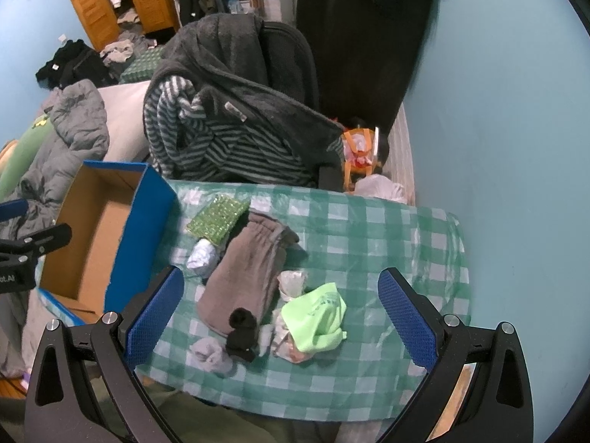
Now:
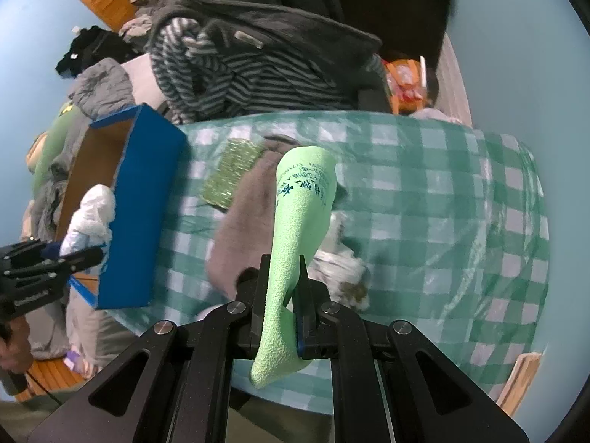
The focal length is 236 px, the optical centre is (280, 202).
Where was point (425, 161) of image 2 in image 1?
[367, 233]
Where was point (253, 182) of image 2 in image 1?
[242, 246]
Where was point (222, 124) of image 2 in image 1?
[208, 189]
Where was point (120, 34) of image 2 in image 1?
[101, 56]
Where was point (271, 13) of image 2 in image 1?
[259, 92]
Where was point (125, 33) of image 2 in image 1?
[106, 55]
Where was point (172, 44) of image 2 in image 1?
[168, 101]
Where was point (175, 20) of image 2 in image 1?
[174, 78]
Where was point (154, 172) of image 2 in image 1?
[150, 223]
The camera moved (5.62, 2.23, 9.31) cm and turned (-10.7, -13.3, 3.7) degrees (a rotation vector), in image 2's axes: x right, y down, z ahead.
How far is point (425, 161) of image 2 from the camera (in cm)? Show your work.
Match in image 1: (367, 233)
Lens distortion: too large to triangulate
Depth by eye ≈ 25.1 cm
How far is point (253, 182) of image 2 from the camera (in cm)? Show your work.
Match in image 1: (242, 246)
Lens distortion: small
Without the rotation = (242, 246) rotated by (10.7, 13.3, -3.7) degrees = (299, 202)
Disparity in x = 299 - 253 = 46 px
Pixels from centre = 299 - 280 = 19 px
Depth = (focal length · move right - pixels from centre · move ahead) / disparity = (236 · 5.62 - 19 · 9.31) / 46 = (1326.32 - 176.89) / 46 = 1149.43 / 46 = 25.0 cm
